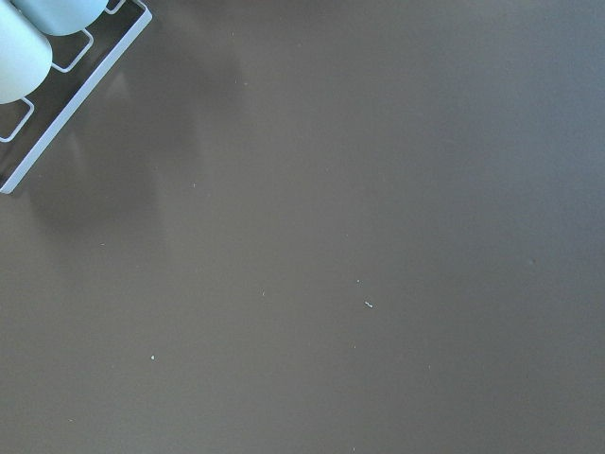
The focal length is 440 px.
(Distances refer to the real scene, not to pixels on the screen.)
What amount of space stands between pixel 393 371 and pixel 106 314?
0.902 feet

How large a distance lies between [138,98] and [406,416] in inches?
15.61

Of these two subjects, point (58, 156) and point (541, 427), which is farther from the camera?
point (58, 156)

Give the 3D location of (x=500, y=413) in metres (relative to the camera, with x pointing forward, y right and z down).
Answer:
(0.403, 0.181, 0.169)

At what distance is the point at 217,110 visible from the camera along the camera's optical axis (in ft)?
1.411

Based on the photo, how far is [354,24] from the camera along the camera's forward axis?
435mm

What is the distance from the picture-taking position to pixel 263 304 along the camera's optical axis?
414 millimetres

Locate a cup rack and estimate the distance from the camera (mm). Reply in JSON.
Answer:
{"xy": [71, 90], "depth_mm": 430}

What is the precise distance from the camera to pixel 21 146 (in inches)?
16.82

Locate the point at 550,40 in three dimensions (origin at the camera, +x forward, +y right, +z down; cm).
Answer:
(43.0, 24.3, -18.6)

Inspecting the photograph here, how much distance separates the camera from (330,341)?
41.0cm

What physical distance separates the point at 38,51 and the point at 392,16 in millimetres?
317

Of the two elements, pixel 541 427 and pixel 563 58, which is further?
pixel 563 58

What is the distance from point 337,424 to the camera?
40.5 centimetres

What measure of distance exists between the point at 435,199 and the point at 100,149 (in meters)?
0.327

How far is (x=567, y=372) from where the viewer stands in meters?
0.405

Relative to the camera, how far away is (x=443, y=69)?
430mm
